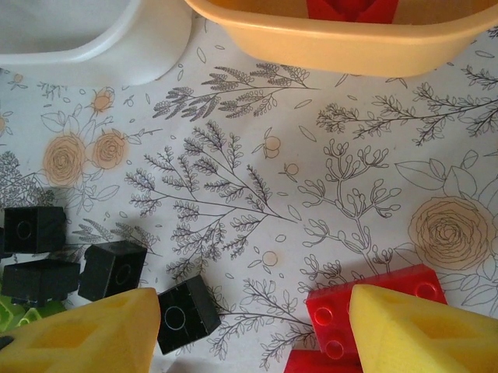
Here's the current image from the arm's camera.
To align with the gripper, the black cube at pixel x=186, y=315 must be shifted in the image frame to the right.
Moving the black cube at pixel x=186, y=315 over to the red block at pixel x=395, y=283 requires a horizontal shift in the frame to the right.
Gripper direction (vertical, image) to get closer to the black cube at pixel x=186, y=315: down.
